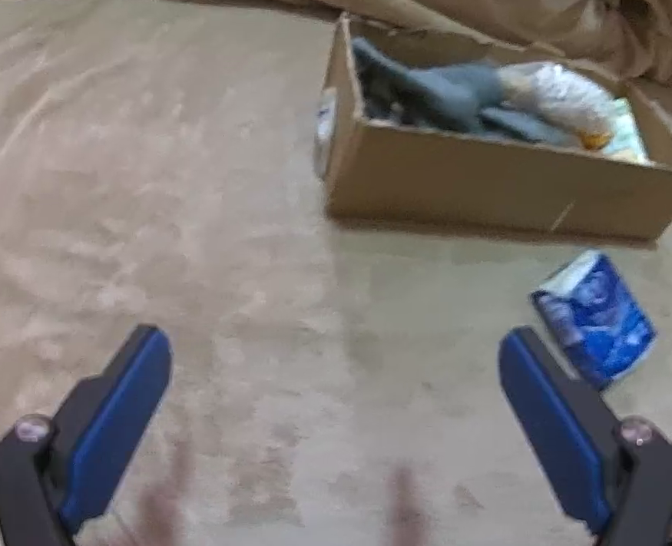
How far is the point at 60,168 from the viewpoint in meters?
0.245

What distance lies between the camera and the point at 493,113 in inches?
10.48

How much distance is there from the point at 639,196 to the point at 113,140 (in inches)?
13.33

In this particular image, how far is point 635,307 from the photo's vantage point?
0.243 metres

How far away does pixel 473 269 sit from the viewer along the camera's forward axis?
256mm

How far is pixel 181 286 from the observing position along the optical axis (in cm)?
22.0

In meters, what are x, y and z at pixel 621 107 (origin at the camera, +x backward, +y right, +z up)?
(-0.274, 0.204, 0.110)

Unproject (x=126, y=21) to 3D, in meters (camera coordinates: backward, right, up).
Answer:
(-0.361, -0.197, 0.228)

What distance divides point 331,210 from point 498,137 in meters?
0.111

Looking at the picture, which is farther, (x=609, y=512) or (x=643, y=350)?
(x=643, y=350)

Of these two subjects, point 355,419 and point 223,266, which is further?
point 223,266

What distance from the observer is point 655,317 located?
0.263m

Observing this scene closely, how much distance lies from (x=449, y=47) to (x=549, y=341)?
0.207m

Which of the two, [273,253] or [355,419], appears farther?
[273,253]

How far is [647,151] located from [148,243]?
0.359 meters

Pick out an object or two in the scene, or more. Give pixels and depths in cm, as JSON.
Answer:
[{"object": "blue packet", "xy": [596, 317], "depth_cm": 23.4}, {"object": "cardboard box", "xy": [496, 183], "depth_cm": 23.9}, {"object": "bed", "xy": [43, 206], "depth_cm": 22.8}, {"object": "white patterned packet", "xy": [565, 91], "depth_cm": 25.0}]

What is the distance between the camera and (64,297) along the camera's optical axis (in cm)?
20.5

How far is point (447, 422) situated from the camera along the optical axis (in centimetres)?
20.8
